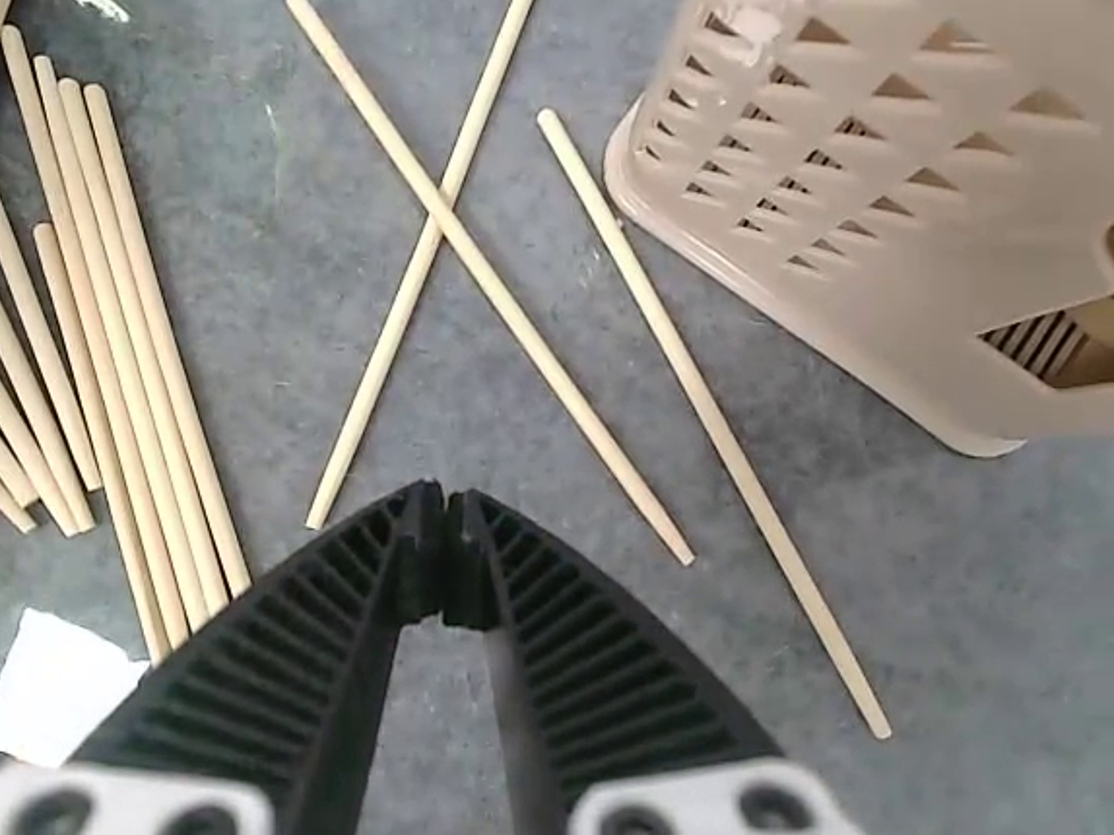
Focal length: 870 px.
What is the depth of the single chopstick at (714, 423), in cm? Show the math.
Real size ≈ 19.8 cm
Opposite edges: (543, 109), (886, 738)
Size in pixels = sqrt((886 - 543)^2 + (738 - 109)^2) = 716 px
Distance from the camera = focal length * real size / size in pixels = 870 * 19.8 / 716 = 24.1 cm
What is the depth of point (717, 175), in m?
0.205
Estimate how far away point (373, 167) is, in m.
0.255
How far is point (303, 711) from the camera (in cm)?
8.7
